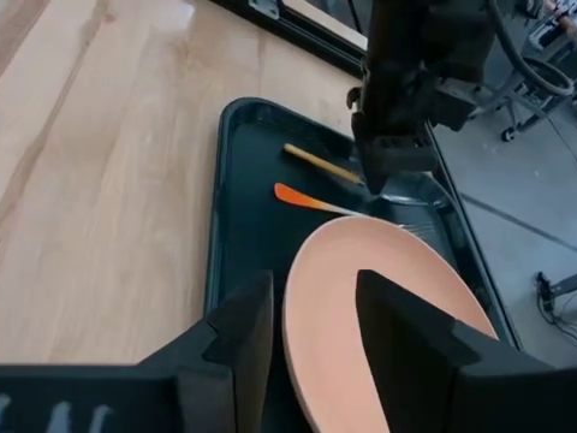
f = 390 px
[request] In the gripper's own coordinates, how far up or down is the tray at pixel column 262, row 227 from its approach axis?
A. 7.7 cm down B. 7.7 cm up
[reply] A
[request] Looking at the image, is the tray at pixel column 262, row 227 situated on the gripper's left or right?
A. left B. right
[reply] A
